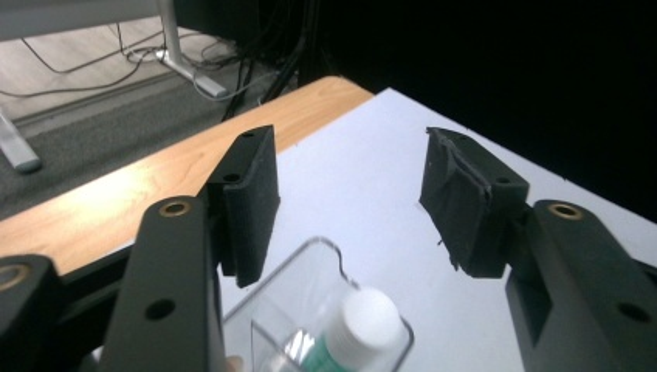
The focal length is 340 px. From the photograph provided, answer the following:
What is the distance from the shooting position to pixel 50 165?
110.8 centimetres

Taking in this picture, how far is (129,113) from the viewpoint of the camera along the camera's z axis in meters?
1.352

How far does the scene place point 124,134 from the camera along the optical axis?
126.5 cm

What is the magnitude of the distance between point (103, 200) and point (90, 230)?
32 millimetres

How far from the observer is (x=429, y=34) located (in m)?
1.032

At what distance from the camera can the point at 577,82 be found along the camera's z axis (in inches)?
32.30

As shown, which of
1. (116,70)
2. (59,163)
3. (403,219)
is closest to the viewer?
(403,219)

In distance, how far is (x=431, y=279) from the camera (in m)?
0.267

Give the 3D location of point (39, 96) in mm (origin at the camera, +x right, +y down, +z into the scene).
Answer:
(-1162, -360, 1341)

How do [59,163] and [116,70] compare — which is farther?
[116,70]

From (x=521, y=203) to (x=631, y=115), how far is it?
3.190 feet

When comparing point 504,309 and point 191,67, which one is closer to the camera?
point 504,309

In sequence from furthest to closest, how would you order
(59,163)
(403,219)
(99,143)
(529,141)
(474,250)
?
(99,143)
(59,163)
(529,141)
(403,219)
(474,250)

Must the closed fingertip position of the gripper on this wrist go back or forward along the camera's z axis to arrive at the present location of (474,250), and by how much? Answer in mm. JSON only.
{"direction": "back", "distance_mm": 20}

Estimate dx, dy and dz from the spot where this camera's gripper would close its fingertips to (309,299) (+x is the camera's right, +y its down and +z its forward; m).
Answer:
(-0.014, 0.059, 0.052)

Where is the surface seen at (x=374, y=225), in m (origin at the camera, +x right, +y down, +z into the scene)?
(0.040, 0.035, 0.297)

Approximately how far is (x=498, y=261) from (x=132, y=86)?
1729 millimetres

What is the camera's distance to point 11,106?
127.8 cm

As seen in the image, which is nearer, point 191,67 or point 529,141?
point 529,141

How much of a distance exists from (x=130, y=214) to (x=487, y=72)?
977 mm

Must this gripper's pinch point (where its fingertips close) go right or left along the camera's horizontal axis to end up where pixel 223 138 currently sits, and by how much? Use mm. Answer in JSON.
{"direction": "left", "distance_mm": 124}

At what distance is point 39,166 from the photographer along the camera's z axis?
1088 mm

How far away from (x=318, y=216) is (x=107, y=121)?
1347 millimetres

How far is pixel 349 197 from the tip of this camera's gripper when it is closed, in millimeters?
211

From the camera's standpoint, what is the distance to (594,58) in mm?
778

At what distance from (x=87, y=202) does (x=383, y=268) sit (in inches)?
10.29

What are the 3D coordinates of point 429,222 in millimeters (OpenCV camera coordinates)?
(94, 33, 311)
